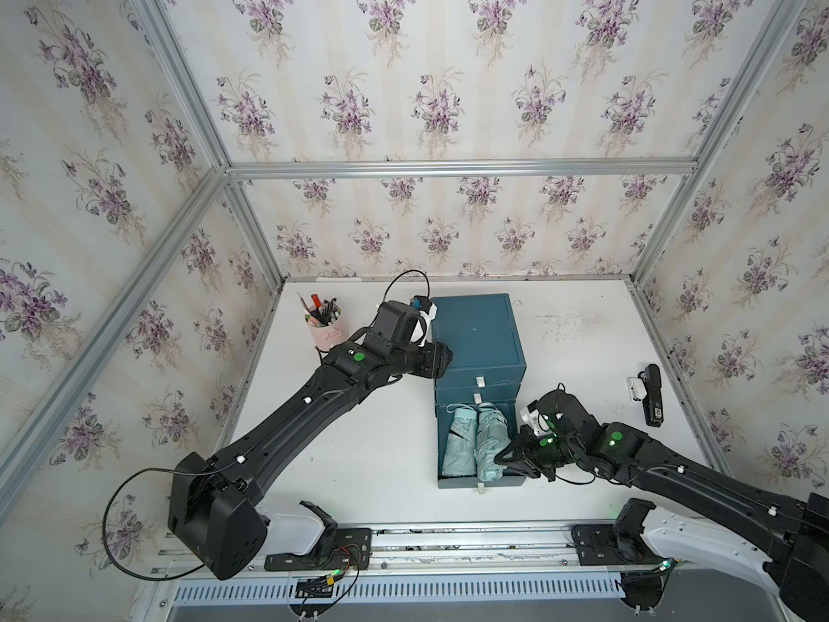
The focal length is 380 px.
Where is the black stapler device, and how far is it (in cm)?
(653, 405), 91.4 cm
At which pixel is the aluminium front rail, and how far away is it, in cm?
(527, 549), 76.3 cm
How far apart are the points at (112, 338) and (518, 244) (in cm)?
99.4
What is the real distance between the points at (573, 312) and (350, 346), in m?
0.785
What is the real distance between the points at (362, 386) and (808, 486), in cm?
86.8
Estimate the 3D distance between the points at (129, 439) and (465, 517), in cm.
64.8
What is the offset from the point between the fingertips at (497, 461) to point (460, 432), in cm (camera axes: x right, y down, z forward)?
-7.1, -2.6, 10.4
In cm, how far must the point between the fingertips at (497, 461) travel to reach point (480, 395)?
14.1
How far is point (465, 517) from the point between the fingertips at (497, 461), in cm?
14.3
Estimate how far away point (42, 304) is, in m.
0.543
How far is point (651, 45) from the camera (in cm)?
79.8
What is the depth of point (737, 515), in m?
0.458
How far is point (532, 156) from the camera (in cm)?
97.5
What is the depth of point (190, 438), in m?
0.853
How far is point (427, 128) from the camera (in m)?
0.922
